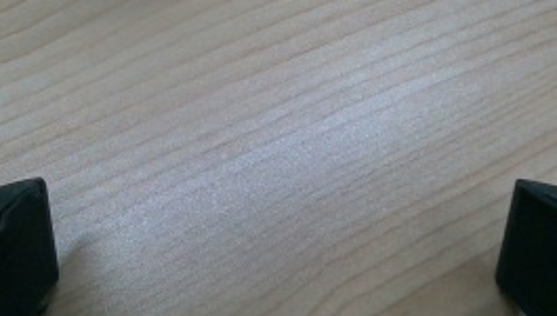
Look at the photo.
How far away does the spot at (255, 43) sit from the point where this was shot?
12.6 cm.
Tell me whether the spot at (267, 34) is closer to the camera than the spot at (221, 205).
No.
Looking at this photo, what's the depth of the spot at (349, 38)?
13.0 cm.
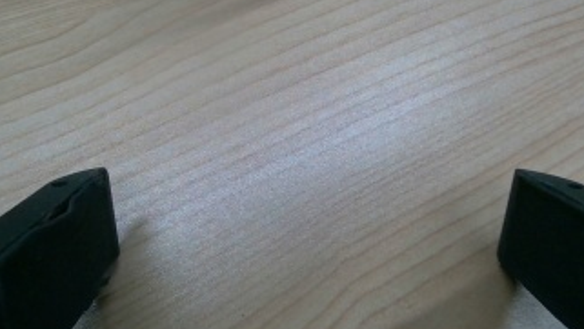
How far away does the spot at (544, 13) sit from the point where this was shot?
13.8 cm.
Looking at this photo, what's the depth of the spot at (91, 139)?
10.8 cm.
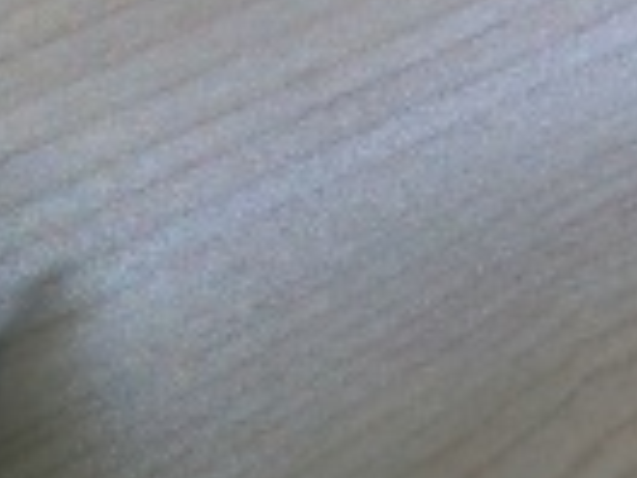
How far away does the spot at (45, 50) sit from the point where this was shot?
11.2 cm.
Looking at this photo, what's the depth of the spot at (180, 171)?
10.7 cm.
